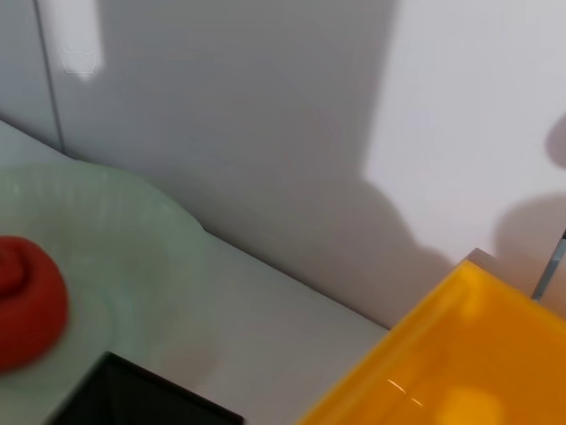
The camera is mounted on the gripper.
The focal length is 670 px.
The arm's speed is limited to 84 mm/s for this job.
Which object has the greater depth, pixel (357, 405) or pixel (137, 151)?
Pixel (137, 151)
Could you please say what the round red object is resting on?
The round red object is on a pale green plate.
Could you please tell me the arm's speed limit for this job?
The arm's speed limit is 84 mm/s.
Determine whether pixel (165, 170) is located at a distance greater than 11 in from the camera.
Yes
Tell me how far into the scene pixel (170, 94) sits, measured from the camera. Answer in inches.
18.6 in
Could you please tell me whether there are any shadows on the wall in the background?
Yes, soft-edged shadows fall across the pale wall.
Between the pale green fruit plate at (127, 235) and pixel (496, 177), what's closest to the camera?
Pixel (496, 177)
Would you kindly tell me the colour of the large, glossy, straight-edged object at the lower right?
It is a bright yellow-orange.
